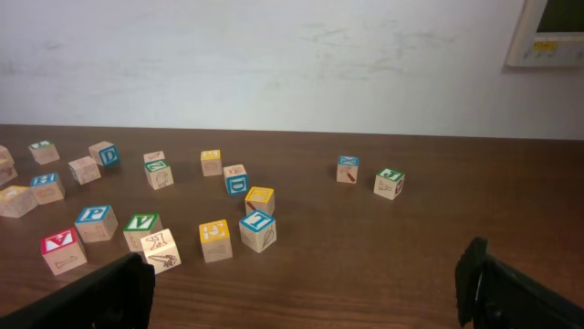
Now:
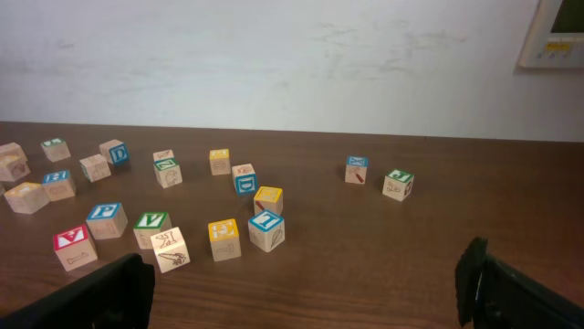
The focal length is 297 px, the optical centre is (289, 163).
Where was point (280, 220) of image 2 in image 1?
[271, 220]
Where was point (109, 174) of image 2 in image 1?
[98, 176]
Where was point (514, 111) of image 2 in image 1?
[502, 110]
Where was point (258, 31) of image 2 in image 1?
[249, 31]
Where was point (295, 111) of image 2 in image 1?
[286, 111]
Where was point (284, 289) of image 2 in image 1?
[275, 289]
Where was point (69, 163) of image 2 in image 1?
[58, 165]
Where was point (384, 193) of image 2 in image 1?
[375, 192]
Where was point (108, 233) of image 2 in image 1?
[97, 236]
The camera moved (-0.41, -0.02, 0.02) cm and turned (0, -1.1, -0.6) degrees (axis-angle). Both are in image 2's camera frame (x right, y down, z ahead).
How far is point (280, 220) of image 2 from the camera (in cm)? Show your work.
Same point in image 1: (271, 220)
Lens distortion: small
With the camera's turn undone = (271, 220) rotated by (0, 1.1, 0.6) degrees = (276, 220)
Parallax in x = 276 - 280 = -4 px, too small to triangulate
Estimated depth ≈ 33.4 cm
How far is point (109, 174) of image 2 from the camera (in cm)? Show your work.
Same point in image 1: (98, 176)
Lens distortion: small
With the camera's turn undone = (98, 176) rotated by (0, 1.1, 0.6) degrees = (106, 174)
Parallax in x = 106 - 109 = -3 px, too small to triangulate
Estimated depth ≈ 48.6 cm
